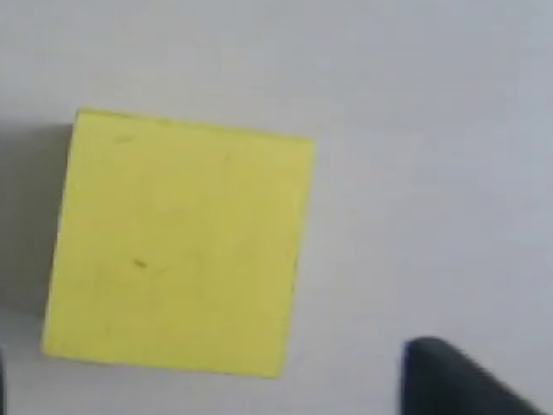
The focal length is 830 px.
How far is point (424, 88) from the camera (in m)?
0.278
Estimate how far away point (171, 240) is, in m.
0.205
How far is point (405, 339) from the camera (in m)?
0.276
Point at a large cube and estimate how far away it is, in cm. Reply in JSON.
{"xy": [182, 215], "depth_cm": 20.6}
